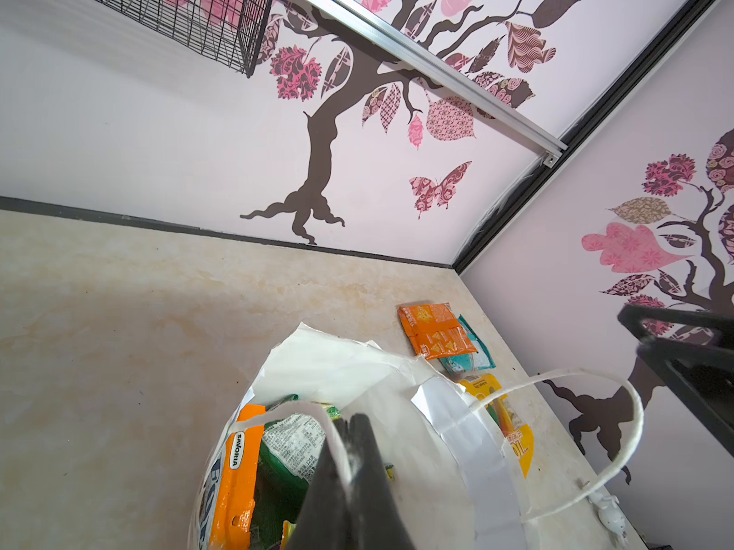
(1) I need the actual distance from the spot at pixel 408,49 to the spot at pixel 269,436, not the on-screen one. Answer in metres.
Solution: Approx. 0.562 metres.
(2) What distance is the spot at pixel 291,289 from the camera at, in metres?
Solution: Approx. 0.598 metres.
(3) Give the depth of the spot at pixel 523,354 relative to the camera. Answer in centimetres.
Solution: Approx. 91.0 centimetres.
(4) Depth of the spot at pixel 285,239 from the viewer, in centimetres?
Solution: Approx. 71.0 centimetres.
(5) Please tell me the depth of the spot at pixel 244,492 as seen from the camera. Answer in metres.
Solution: Approx. 0.229 metres.
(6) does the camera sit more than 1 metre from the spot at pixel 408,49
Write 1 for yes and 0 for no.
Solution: 0
